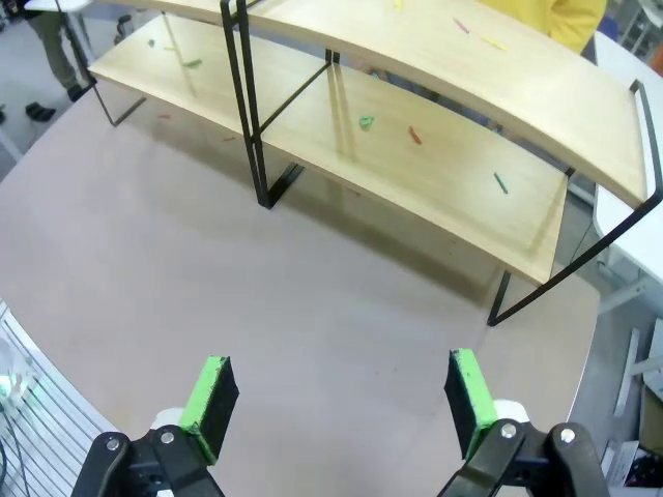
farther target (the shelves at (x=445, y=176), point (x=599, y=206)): point (x=599, y=206)
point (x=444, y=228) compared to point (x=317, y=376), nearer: point (x=444, y=228)
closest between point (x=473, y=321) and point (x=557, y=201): point (x=557, y=201)
